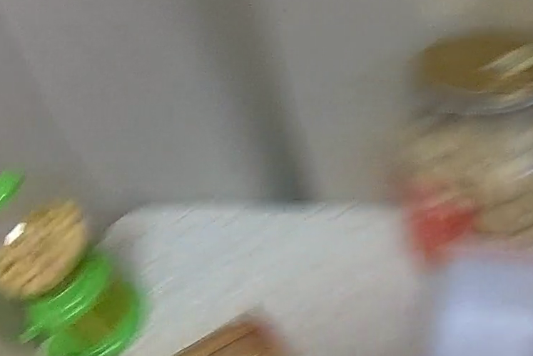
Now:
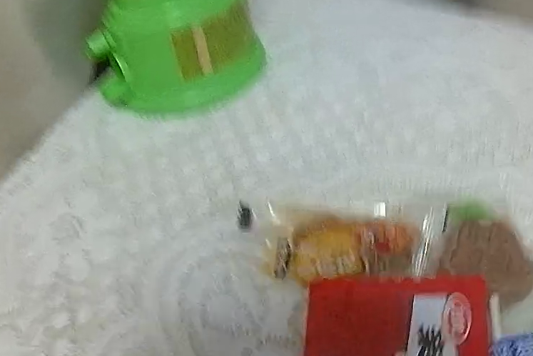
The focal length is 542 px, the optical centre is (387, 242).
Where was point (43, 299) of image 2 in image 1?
out of view
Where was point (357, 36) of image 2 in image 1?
[211, 266]
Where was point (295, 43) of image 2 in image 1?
[168, 284]
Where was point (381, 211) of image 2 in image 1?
out of view
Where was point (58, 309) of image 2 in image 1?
out of view
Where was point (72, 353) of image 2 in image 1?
out of view
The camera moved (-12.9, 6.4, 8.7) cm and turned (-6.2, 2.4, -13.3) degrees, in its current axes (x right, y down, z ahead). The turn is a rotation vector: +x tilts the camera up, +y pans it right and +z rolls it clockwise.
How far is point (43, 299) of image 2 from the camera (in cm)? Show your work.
Same point in image 1: out of view, so can't triangulate
Depth by eye: about 19.0 cm
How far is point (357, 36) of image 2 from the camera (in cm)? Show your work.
Same point in image 1: (211, 266)
Lens distortion: too large to triangulate
Depth by eye: about 30.4 cm
